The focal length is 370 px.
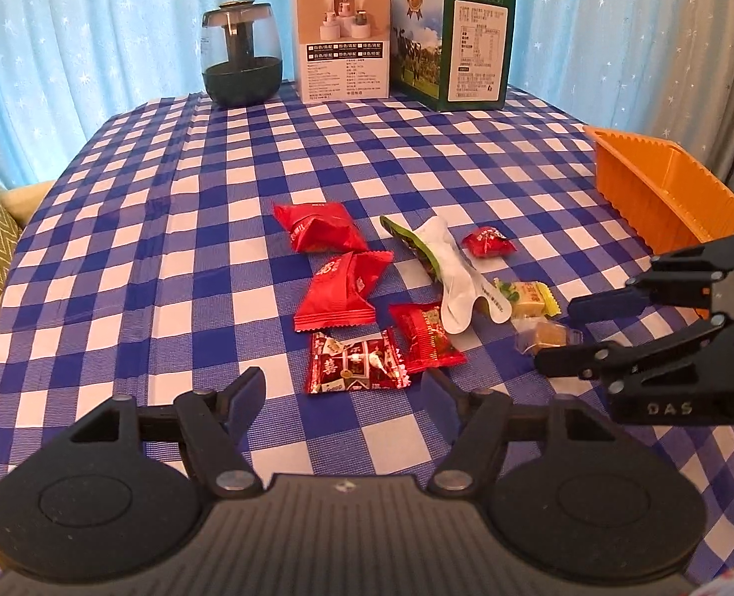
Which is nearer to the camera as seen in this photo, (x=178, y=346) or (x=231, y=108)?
(x=178, y=346)

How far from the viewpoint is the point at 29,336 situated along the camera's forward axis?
195mm

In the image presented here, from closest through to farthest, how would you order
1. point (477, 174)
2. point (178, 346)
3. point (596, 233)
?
point (178, 346), point (596, 233), point (477, 174)

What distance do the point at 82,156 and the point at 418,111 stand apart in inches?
19.48

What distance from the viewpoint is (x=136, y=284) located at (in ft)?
0.783

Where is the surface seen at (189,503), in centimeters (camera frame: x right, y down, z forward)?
(-2.9, 3.5, 5.0)

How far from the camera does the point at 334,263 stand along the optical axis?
228mm

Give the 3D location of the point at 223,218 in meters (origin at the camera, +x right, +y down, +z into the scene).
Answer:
(-0.122, -0.067, 0.295)

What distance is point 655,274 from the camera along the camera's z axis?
171mm

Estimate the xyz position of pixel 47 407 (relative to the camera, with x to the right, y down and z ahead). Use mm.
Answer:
(-201, 73, 164)

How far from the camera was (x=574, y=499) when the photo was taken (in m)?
0.051

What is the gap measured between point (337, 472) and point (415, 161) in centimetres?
30.7

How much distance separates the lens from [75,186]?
0.335 meters

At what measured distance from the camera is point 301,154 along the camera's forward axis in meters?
0.367

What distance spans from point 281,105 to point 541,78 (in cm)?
68.6

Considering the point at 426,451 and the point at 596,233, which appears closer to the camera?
the point at 426,451

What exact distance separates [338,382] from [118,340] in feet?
0.493

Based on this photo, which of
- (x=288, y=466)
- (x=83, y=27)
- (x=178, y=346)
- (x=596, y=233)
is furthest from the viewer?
(x=83, y=27)

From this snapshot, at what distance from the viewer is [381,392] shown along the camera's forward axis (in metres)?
0.196

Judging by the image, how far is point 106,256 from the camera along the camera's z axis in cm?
25.8

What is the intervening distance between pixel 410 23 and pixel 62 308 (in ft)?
1.843

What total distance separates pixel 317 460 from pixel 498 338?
0.427 feet

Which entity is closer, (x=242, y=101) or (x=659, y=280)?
(x=659, y=280)
